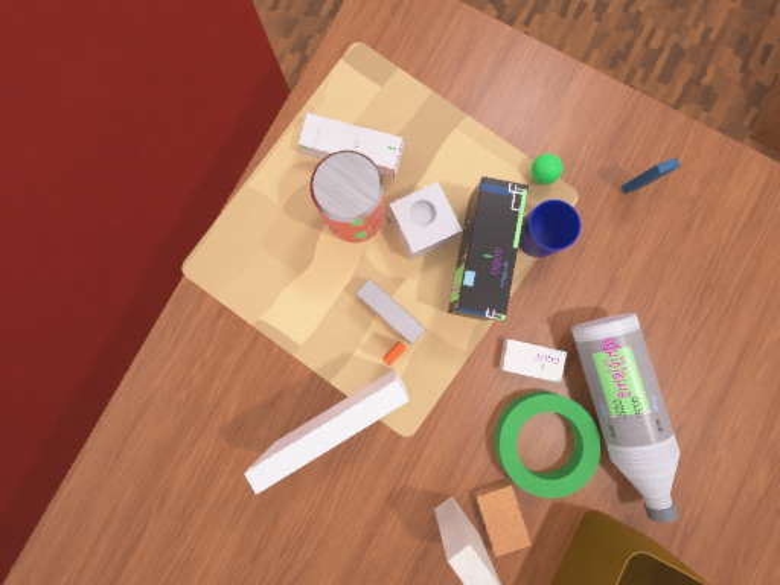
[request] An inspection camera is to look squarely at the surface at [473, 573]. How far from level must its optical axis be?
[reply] approximately 90°
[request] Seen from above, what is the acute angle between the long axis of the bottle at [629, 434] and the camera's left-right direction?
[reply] approximately 75°
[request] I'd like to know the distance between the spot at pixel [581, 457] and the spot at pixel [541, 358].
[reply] approximately 118 millimetres
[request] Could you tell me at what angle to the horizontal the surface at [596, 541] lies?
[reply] approximately 90°
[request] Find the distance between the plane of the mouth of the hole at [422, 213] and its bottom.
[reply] approximately 10 millimetres
